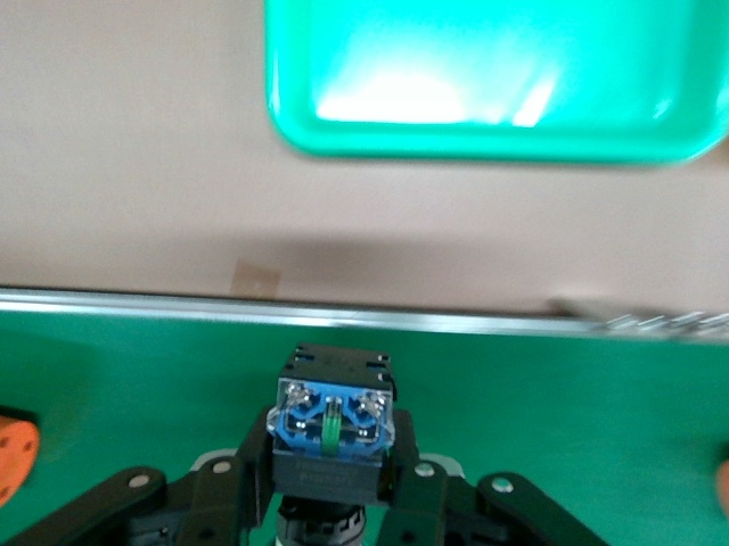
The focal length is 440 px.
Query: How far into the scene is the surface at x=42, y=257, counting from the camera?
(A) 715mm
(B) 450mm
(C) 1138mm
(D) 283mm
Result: (D)
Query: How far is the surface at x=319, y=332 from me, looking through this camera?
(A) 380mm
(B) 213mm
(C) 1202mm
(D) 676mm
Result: (B)
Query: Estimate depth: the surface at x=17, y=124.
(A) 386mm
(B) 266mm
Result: (B)
